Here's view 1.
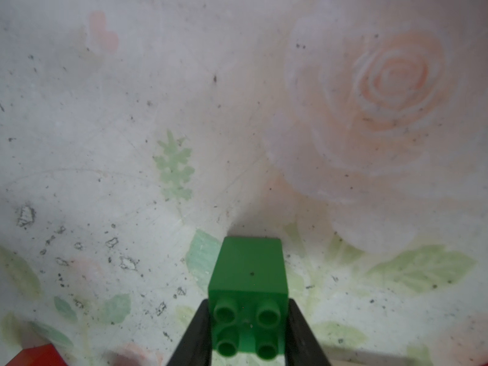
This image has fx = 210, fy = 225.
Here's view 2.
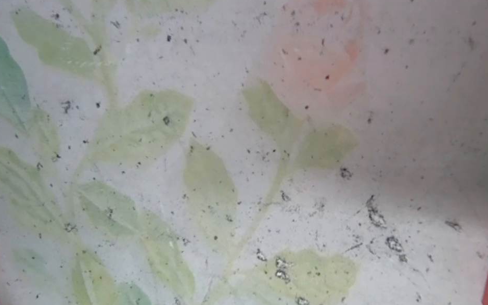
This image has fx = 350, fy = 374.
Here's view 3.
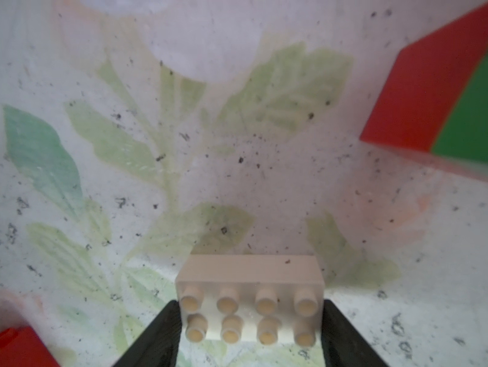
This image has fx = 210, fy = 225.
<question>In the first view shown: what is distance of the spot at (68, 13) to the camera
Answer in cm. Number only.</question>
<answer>10.0</answer>
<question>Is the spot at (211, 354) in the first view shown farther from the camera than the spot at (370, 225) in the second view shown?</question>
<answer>no</answer>
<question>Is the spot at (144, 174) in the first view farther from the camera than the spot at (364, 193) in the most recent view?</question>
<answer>yes</answer>
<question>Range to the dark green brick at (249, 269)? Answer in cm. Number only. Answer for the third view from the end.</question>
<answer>9.0</answer>
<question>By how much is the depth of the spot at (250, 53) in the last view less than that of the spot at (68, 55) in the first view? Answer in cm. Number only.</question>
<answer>2.4</answer>
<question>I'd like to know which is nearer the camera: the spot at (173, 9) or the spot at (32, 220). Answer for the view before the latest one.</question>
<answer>spot at (173, 9)</answer>
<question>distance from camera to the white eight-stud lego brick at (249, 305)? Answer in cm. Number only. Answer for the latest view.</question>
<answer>8.6</answer>
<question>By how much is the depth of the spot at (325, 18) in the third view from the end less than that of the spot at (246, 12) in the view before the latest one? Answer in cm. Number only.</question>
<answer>7.0</answer>
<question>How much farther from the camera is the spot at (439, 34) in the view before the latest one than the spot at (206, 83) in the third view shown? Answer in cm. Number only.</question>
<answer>4.1</answer>
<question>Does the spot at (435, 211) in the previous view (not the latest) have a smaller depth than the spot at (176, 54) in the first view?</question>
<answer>no</answer>
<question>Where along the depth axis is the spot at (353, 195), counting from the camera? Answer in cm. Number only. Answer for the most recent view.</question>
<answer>9.0</answer>
